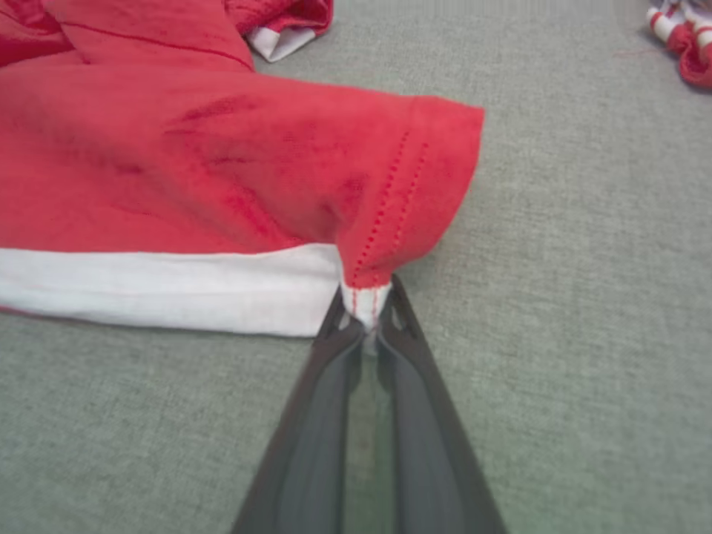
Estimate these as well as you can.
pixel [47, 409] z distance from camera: 100 mm.
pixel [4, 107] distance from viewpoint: 125 mm.
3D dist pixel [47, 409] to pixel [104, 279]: 38 mm.
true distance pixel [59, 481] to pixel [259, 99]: 110 mm.
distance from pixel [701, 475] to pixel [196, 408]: 125 mm.
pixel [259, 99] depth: 98 mm.
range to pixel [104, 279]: 110 mm.
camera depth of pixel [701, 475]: 79 mm.
